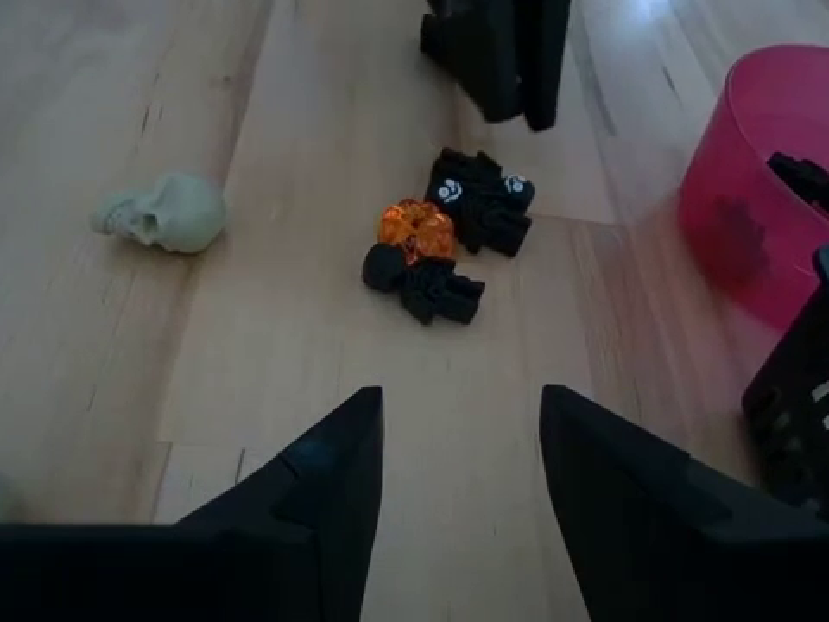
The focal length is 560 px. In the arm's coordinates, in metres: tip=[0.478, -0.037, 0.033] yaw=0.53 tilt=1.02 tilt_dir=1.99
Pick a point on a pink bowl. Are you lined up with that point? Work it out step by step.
Pink bowl: pixel (817, 104)
Where the gripper would land if it went straight down: (423, 477)
Gap right in the picture ≈ 0.150 m
Gap up in the picture ≈ 0.146 m
Picture right, in the arm's axes = (cos(yaw), sin(yaw)) = (cos(0.53), sin(0.53)) = (0.863, 0.506)
Picture up, in the arm's axes = (-sin(yaw), cos(yaw)) = (-0.506, 0.863)
Move = gap right × picture right + gap up × picture up = 0.150 × (0.863, 0.506) + 0.146 × (-0.506, 0.863) = (0.056, 0.202) m
New position = tip + move = (0.478, -0.037) + (0.056, 0.202) = (0.534, 0.165) m
Length of the move = √(0.056² + 0.202²) = 0.210 m
Lined up (within 0.02 m)? 0.210 ≥ 0.02, so no
